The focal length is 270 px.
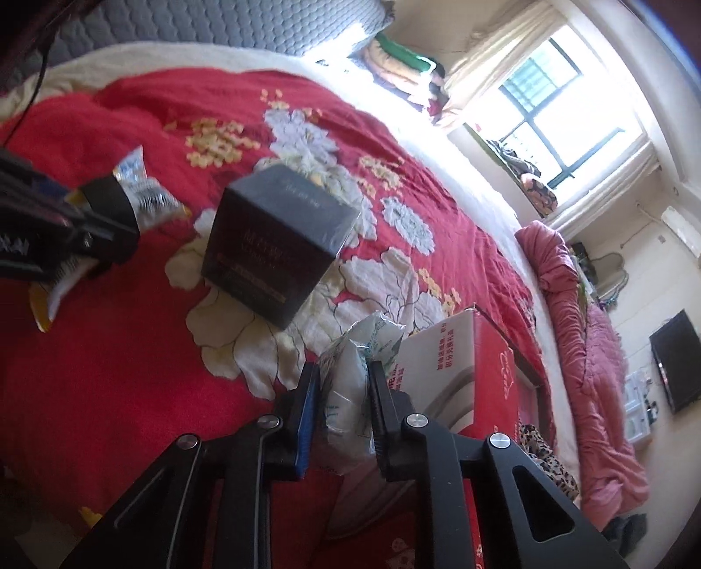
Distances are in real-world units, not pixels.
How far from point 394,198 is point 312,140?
147 millimetres

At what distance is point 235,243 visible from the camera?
0.122m

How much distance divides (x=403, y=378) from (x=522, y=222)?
10.402 ft

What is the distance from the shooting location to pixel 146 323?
11.7 centimetres

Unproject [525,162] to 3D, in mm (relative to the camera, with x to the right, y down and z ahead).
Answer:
(2061, -1583, 2301)

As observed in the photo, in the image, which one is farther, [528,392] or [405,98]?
[405,98]

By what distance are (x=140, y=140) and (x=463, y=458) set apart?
0.297m

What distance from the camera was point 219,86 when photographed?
26.0cm

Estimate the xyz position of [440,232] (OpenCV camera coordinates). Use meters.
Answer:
(0.151, -0.108, 0.405)

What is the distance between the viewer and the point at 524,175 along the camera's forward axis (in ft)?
7.366

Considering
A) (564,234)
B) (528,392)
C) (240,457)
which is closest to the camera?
(240,457)

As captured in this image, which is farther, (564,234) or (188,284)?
(564,234)

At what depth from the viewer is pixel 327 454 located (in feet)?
0.322

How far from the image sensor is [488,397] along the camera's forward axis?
103 millimetres

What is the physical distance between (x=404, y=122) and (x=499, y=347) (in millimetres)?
1005

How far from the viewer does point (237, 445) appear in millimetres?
65

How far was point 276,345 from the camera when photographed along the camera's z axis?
0.504ft

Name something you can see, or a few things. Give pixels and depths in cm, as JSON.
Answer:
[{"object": "tissue pack", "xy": [351, 377], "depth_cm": 10.9}]
